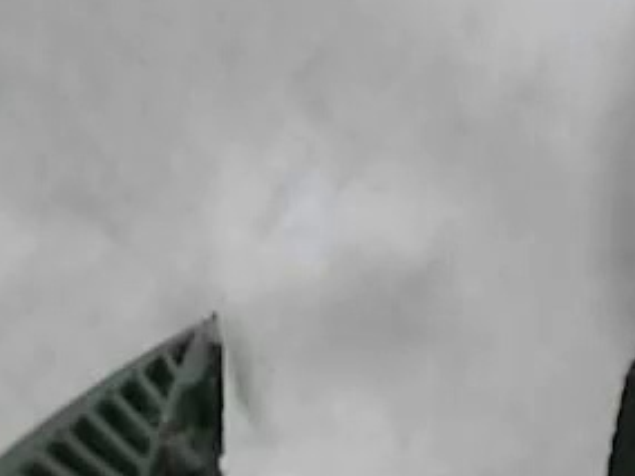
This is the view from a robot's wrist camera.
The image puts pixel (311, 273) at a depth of 137 mm.
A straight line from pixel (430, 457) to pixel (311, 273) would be 33 mm long.
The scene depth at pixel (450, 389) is 146 mm.
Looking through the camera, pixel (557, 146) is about 137 mm away.
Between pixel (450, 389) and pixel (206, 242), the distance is 41 mm.
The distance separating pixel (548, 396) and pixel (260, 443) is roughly 41 mm.
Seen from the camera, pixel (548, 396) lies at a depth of 148 mm.
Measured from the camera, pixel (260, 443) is 144 mm away.
